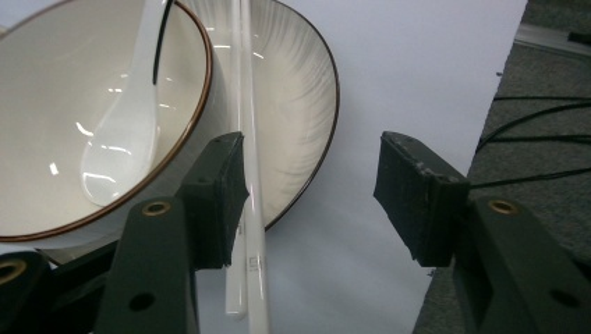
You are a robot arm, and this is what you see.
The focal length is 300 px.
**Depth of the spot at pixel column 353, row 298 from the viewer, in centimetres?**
13.4 centimetres

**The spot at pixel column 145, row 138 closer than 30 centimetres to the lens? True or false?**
true

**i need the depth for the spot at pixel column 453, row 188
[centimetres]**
7.2 centimetres

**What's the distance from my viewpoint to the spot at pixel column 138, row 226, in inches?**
2.6 inches

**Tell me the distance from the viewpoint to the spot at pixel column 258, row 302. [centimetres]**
12.3 centimetres

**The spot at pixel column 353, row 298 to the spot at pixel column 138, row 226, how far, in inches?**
4.0 inches

